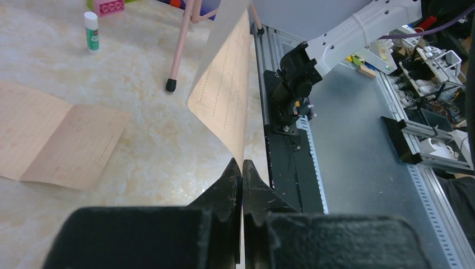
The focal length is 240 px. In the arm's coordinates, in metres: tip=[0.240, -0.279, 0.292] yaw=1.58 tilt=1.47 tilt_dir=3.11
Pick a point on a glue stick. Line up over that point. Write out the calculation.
Glue stick: pixel (91, 31)
Where the gripper would land: (176, 242)
Offset right in the picture ~ -0.211 m
Offset up in the picture ~ 0.325 m
Picture right, in the arm's axes = (cos(yaw), sin(yaw)) = (cos(1.58), sin(1.58)) = (-0.009, 1.000)
Picture up, in the arm's axes = (-sin(yaw), cos(yaw)) = (-1.000, -0.009)
Move = offset right * picture right + offset up * picture up = -0.211 * (-0.009, 1.000) + 0.325 * (-1.000, -0.009) = (-0.323, -0.214) m
Goal = tip + move = (0.240, -0.279) + (-0.323, -0.214) = (-0.083, -0.493) m
Length of the move = sqrt((-0.323)**2 + (-0.214)**2) = 0.387 m
Lined up already (within 0.02 m)? 0.387 >= 0.02, so no
